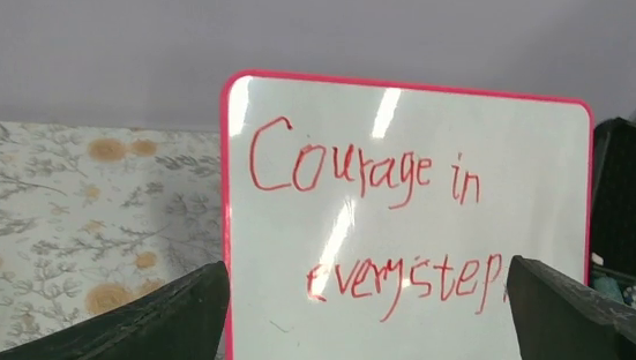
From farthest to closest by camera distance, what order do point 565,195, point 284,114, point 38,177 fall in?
point 38,177 > point 565,195 > point 284,114

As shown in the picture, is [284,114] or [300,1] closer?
[284,114]

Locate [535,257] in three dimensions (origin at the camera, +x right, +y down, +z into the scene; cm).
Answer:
(24.1, 8.6, 52.3)

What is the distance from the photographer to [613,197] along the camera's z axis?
2.087 feet

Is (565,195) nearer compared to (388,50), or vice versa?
(565,195)

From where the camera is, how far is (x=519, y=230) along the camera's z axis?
513 mm

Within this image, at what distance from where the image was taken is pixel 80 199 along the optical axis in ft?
1.849

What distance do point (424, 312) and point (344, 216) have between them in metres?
0.130

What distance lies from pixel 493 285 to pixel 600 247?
24.0 centimetres

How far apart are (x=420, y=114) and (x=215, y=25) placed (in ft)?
0.892

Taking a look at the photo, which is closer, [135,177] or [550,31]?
[135,177]

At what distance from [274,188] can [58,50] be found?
32.2 centimetres

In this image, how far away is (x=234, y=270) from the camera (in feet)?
1.343

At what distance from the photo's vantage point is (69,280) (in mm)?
497

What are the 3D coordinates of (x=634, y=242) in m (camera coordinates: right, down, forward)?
(0.440, 0.087, 0.639)

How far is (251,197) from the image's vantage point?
0.413 metres

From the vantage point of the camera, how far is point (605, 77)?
2.658 ft

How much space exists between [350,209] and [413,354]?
160mm

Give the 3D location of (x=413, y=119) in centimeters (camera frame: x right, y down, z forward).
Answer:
(9.1, -5.7, 46.4)

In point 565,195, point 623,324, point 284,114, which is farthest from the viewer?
point 565,195

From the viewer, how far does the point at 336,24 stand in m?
0.626

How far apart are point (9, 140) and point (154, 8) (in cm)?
21.9

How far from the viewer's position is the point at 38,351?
8.4 cm
